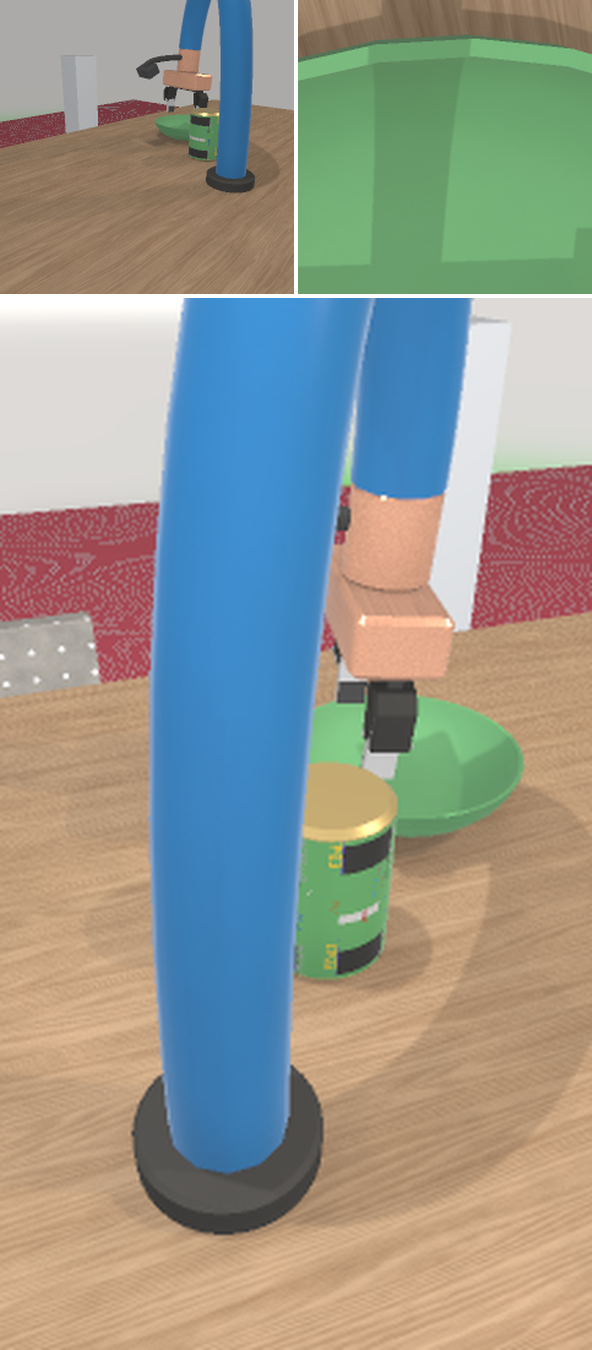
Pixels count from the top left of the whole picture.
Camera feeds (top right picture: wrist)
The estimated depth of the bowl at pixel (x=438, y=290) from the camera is 21 cm.
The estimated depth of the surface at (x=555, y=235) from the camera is 21 cm.
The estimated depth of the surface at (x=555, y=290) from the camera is 22 cm.
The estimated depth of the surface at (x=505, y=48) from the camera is 14 cm.
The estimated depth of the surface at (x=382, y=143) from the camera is 19 cm.
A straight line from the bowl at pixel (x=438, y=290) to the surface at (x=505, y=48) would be 9 cm long.
